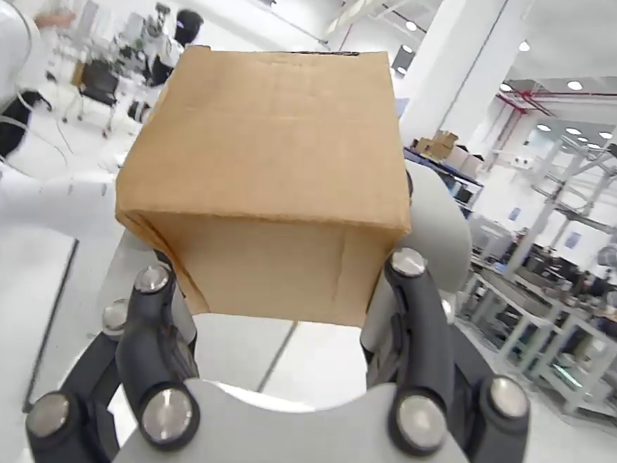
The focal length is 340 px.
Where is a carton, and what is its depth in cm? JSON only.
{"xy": [265, 161], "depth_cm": 9.3}
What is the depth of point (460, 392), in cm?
7.3
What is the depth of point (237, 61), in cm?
12.2
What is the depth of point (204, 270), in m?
0.10
